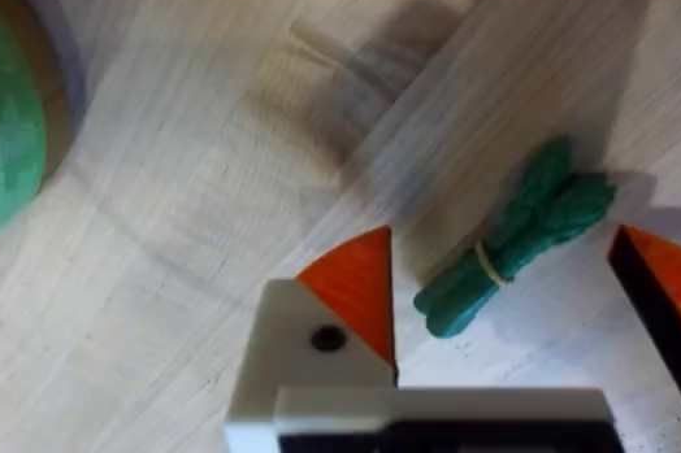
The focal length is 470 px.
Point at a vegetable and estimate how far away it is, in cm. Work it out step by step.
Location: (515, 239)
Endpoints: (426, 327), (581, 172)
Apparent size = sqrt((581 - 426)^2 + (327 - 172)^2) = 219 px
Actual size: about 9.0 cm
Distance from the camera = focal length * actual size / apparent size = 470 * 9.0 / 219 = 19.3 cm
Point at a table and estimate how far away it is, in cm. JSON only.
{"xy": [213, 245], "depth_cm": 22.0}
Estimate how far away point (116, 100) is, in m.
0.188
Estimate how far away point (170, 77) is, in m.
0.181
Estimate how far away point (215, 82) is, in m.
0.181
